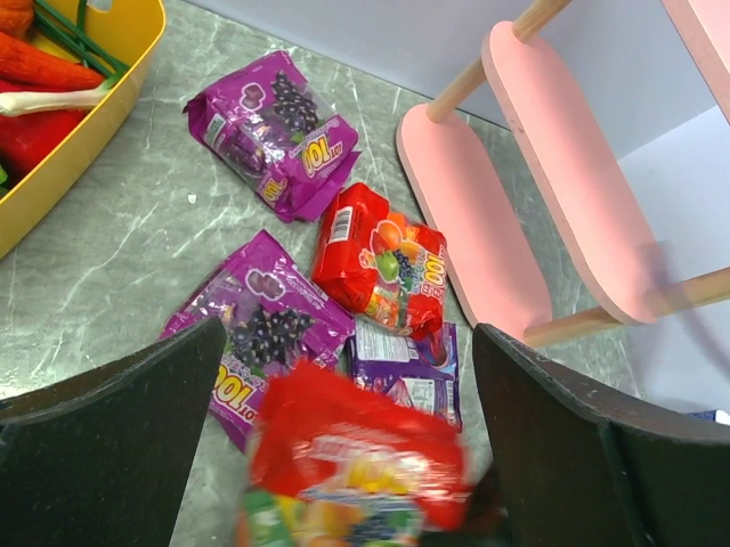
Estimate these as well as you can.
point (222, 291) range from camera (inches): 15.0
more distant of point (81, 261) / point (251, 162): point (251, 162)
point (21, 131) z distance from camera (inches): 12.6
farther item, point (556, 172) vs point (460, 483): point (556, 172)
lens-to-point (654, 524) distance (inches): 2.4
direct distance point (654, 524)–point (460, 483) (inches): 8.4
